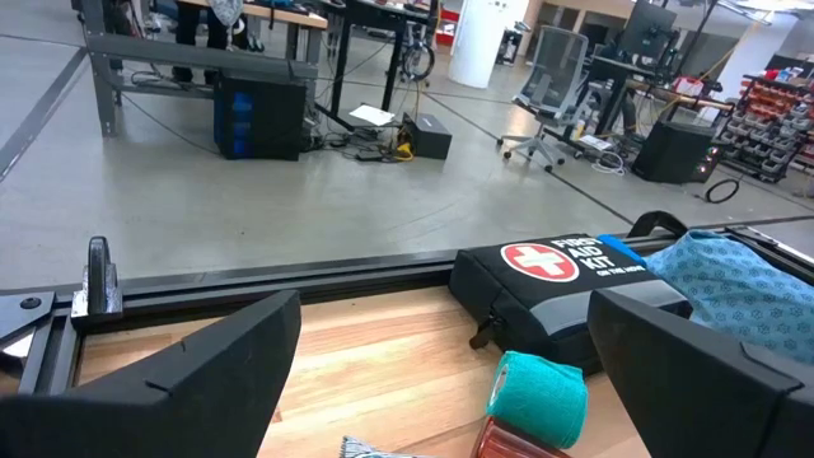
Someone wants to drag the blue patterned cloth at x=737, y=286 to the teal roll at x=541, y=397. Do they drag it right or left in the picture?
Left
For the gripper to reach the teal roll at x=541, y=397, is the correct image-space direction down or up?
Down
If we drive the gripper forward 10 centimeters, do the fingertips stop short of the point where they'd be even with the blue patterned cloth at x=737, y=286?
Yes
